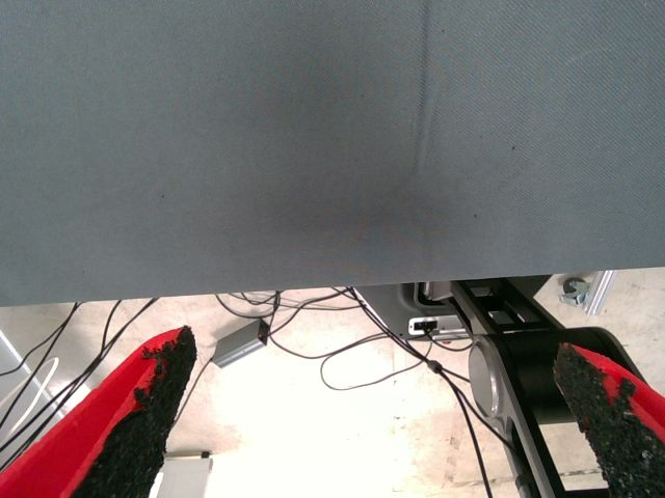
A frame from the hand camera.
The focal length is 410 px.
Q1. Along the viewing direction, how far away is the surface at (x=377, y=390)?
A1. 158.0 cm

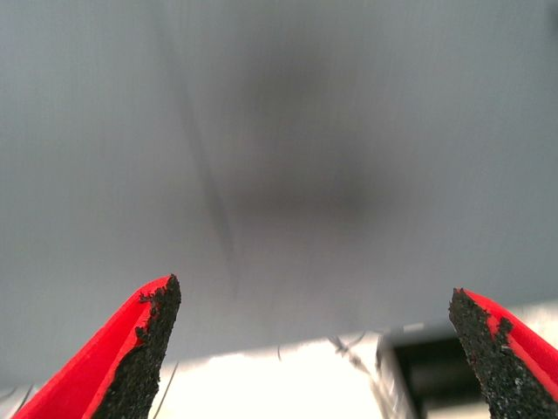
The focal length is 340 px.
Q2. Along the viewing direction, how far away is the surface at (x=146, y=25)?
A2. 13.9 cm

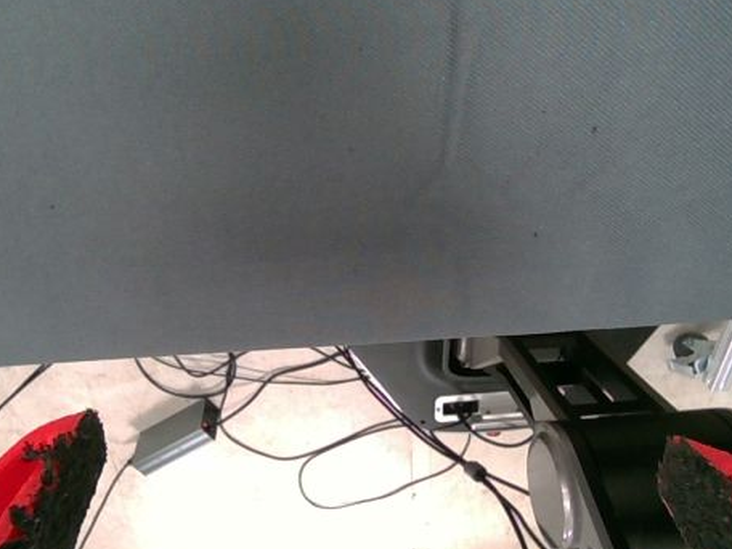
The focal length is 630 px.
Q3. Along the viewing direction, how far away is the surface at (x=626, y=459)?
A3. 51.7 cm

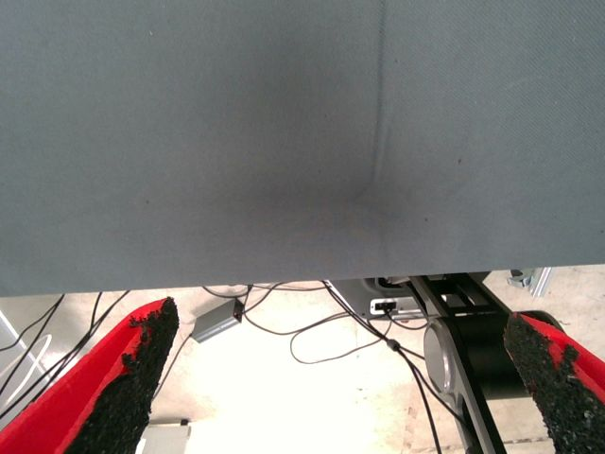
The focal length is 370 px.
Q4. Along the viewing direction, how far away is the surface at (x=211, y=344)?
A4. 149.9 cm

